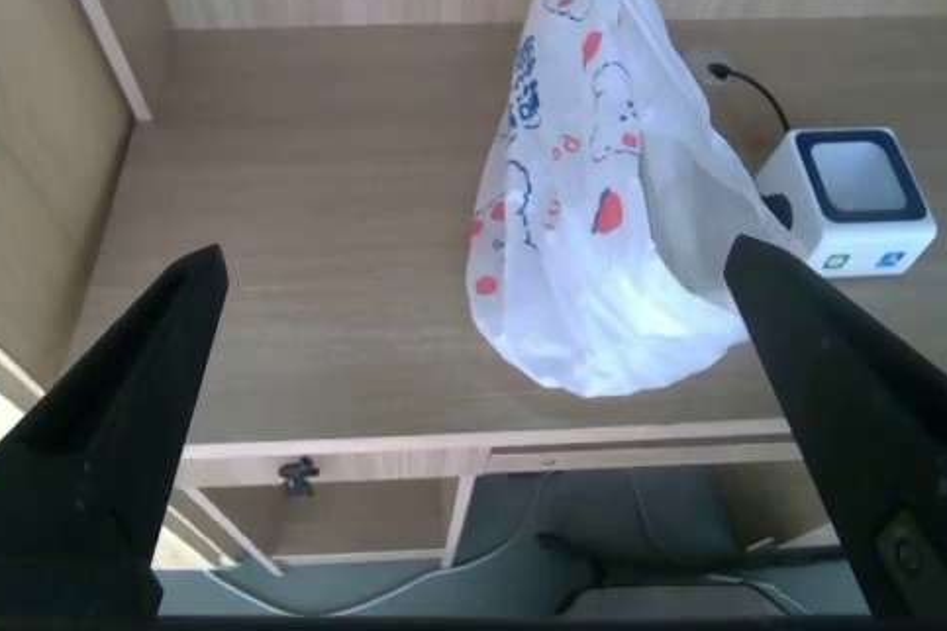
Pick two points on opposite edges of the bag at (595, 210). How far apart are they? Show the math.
Actual span ≈ 27.4 cm
Endpoints: (514, 65), (687, 375)
Span in the image = √((687 − 514)² + (375 − 65)²) = 355 px
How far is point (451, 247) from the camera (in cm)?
54.7
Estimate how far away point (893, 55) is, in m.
0.700
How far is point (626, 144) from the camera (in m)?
0.409
